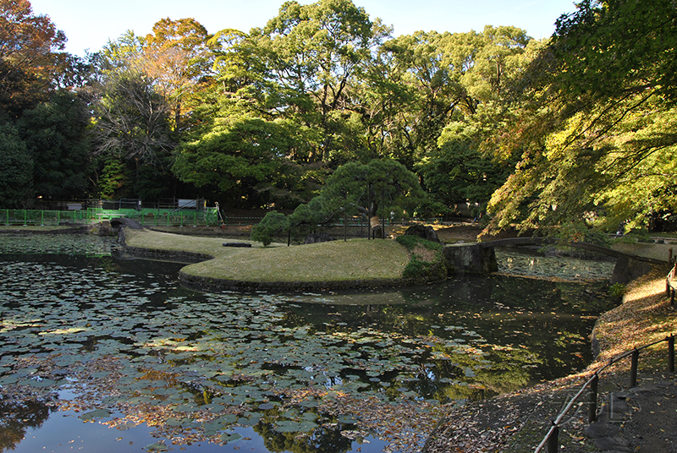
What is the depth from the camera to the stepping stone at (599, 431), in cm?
386.7
